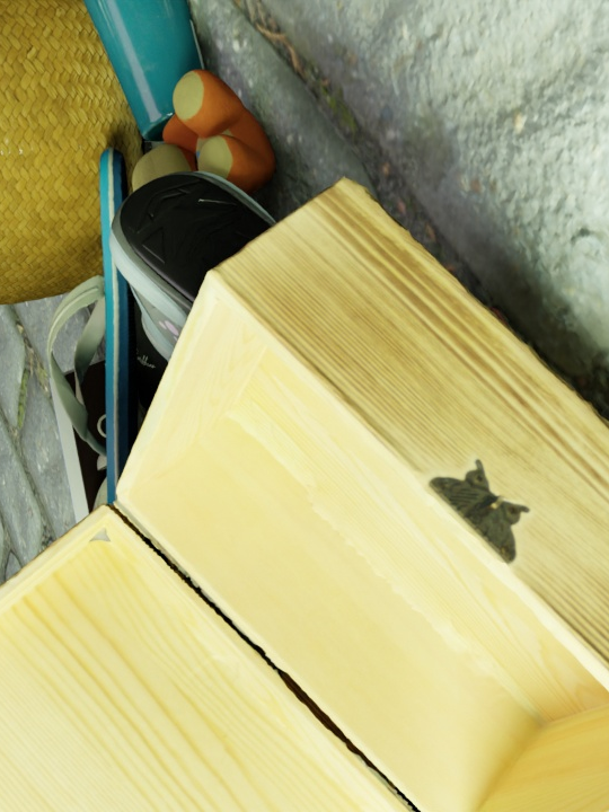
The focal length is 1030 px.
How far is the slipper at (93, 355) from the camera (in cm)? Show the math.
Edges: (100, 157), (100, 505)
True span across the line of sight ≈ 27.4 cm
Apparent span = 505 − 157 = 348 px
Distance from the camera = focal length × true span ÷ apparent span = 1030 × 27.4 ÷ 348 = 81.1 cm
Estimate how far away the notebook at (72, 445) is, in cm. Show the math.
Edges: (72, 371), (74, 519)
True span across the line of sight ≈ 14.6 cm
Apparent span = √((74 − 72)² + (519 − 371)²) = 148 px
Distance from the camera = focal length × true span ÷ apparent span = 1030 × 14.6 ÷ 148 = 101.6 cm
